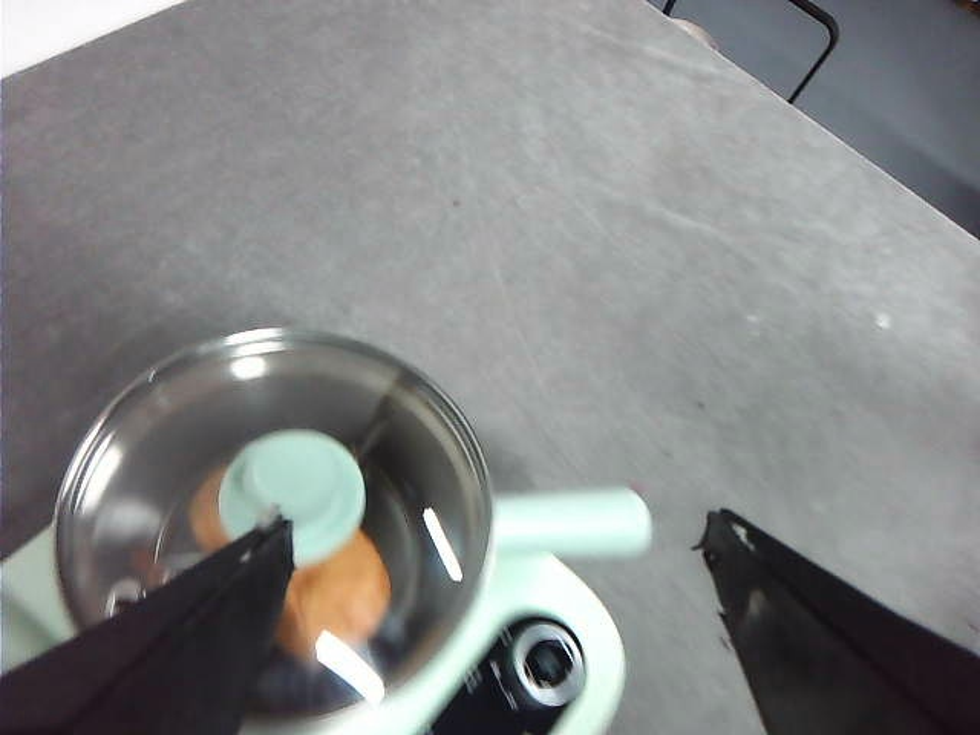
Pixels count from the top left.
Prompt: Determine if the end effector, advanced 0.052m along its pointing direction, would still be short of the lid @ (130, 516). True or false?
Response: true

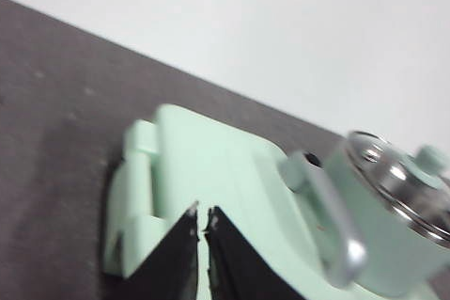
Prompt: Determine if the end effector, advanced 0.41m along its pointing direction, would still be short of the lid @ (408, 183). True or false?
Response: false

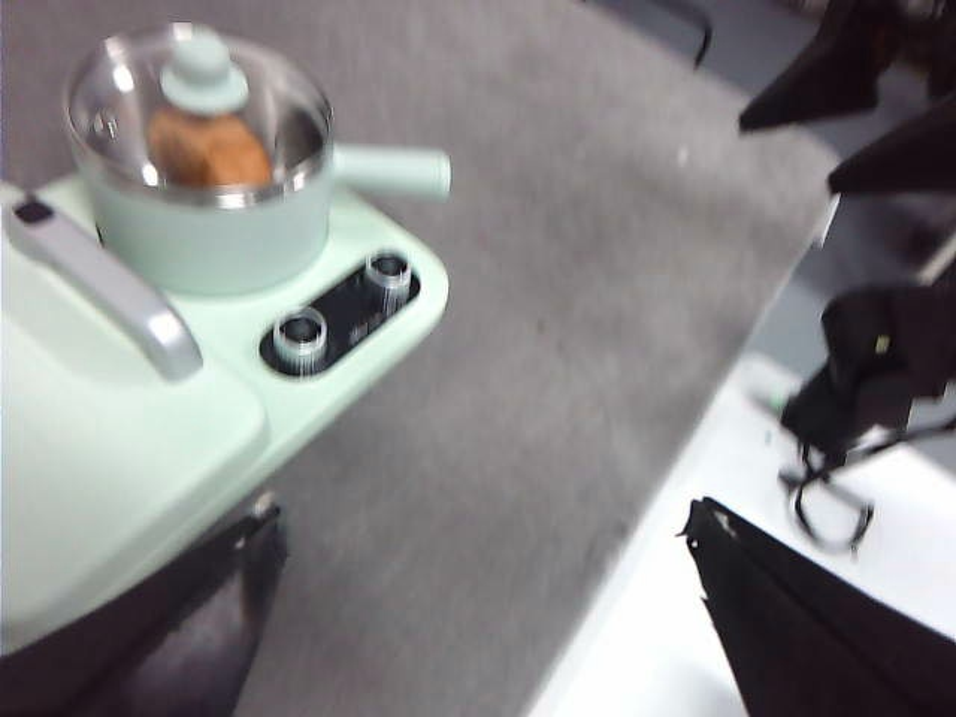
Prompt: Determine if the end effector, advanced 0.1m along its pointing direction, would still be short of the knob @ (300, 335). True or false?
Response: true

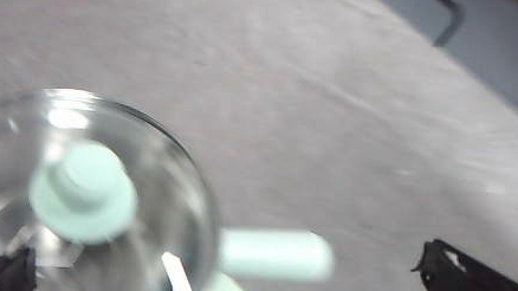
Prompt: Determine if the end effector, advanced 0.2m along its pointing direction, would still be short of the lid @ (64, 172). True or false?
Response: false

